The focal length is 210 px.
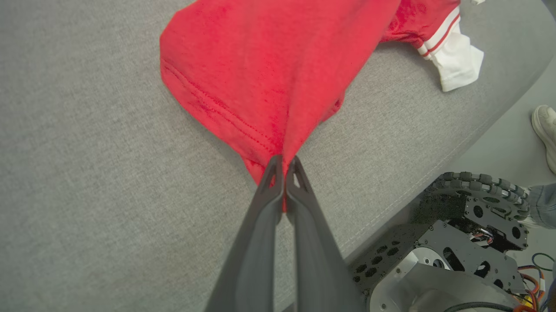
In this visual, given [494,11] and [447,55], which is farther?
[494,11]

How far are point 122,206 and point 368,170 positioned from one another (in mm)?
191

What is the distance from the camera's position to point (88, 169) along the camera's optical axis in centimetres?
13.9

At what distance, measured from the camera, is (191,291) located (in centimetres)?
13.9

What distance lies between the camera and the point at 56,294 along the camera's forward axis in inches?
4.73

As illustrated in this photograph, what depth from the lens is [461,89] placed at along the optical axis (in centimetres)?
23.0

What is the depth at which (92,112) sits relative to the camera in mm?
148

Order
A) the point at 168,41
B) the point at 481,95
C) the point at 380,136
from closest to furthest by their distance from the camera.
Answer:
the point at 168,41 < the point at 380,136 < the point at 481,95

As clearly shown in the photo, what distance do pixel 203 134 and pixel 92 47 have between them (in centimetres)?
11.5

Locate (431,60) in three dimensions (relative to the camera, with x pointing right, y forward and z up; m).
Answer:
(0.160, 0.214, 0.094)

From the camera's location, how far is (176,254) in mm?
141

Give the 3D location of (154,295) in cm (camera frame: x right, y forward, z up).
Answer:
(-8.0, 13.4, -9.5)

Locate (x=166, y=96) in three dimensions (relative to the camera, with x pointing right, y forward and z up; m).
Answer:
(-0.085, 0.161, 0.041)

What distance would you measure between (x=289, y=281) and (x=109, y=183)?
0.144 meters

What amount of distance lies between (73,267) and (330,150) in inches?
7.74

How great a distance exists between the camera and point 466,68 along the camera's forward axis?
21.3 cm

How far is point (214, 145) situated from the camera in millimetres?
160

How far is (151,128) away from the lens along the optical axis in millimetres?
153

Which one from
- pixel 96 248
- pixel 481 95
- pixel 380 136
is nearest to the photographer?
pixel 96 248

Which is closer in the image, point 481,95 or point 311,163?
point 311,163

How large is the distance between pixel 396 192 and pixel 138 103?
225 mm

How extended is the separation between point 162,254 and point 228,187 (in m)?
0.061

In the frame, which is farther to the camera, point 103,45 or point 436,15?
point 436,15
